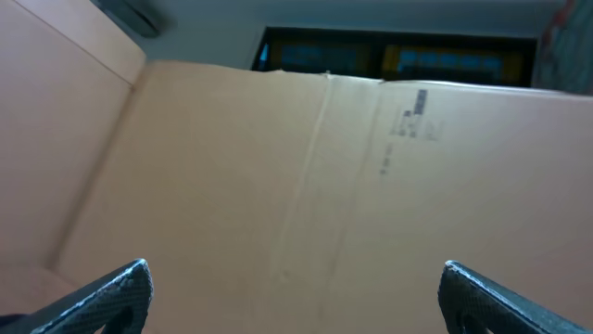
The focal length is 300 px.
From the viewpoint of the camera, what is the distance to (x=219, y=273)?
738 millimetres

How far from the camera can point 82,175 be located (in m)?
0.970

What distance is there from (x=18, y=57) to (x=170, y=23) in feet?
7.403

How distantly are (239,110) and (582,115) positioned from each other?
77.9 centimetres

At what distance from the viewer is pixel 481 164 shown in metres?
0.620

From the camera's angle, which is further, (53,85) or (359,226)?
(53,85)

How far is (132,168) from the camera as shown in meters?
0.937

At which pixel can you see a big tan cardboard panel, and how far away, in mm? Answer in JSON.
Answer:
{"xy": [205, 186], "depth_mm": 830}

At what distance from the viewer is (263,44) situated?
243.1 centimetres

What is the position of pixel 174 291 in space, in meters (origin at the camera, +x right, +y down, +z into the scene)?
(-0.304, 0.321, 0.762)

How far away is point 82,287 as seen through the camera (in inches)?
33.72

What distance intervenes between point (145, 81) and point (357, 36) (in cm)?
165.1

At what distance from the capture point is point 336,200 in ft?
2.288

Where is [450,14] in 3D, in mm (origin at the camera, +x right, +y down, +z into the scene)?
(950, -916, 1805)

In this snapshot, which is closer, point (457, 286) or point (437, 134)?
point (457, 286)

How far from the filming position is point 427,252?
60.4cm

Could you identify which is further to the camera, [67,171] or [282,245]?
[67,171]

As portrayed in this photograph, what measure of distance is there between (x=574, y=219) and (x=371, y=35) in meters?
1.931

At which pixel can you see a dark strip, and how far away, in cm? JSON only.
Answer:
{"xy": [398, 61], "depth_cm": 205.5}
